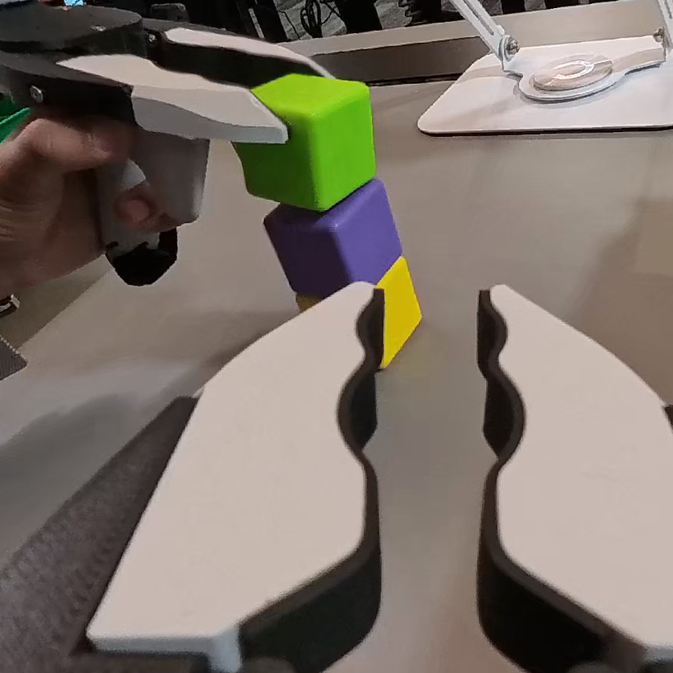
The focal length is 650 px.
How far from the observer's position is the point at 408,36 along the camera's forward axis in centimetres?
73.9

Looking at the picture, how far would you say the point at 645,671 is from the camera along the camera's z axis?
0.196 ft

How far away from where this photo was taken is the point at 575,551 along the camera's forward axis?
0.070 metres

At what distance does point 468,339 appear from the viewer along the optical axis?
31.4cm

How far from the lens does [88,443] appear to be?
14.03 inches

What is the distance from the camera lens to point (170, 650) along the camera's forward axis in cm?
6.7

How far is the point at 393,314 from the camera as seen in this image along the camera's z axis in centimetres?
30.6

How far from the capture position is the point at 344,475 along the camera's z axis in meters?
0.084
